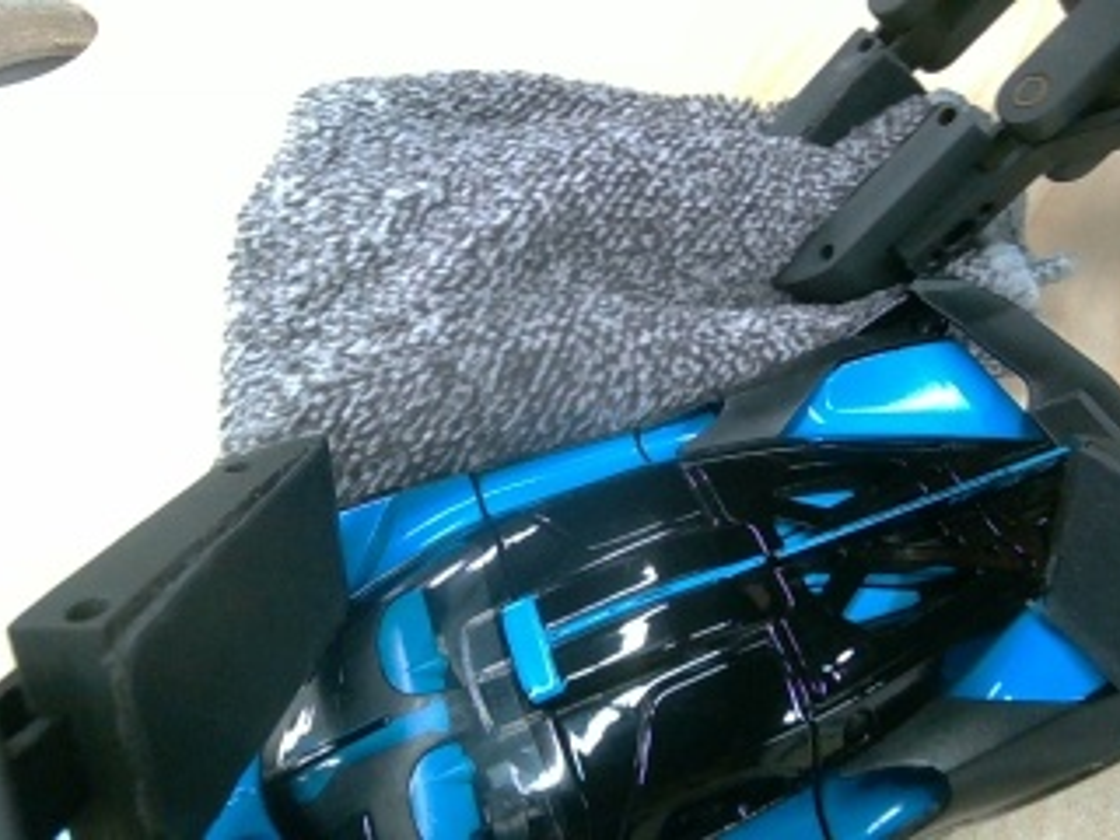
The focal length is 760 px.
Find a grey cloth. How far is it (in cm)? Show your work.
Position in the image: (519, 236)
Edges: (233, 277), (876, 313)
Size in the image = √((876 − 233)² + (313 − 277)²) = 644 px
Real size ≈ 10.1 cm
Distance from the camera = focal length × real size / size in the image = 760 × 10.1 / 644 = 11.9 cm
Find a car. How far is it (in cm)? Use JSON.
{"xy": [698, 635], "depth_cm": 8.3}
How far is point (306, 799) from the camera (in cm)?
7.8
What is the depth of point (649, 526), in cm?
9.1
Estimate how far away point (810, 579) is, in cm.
8.9
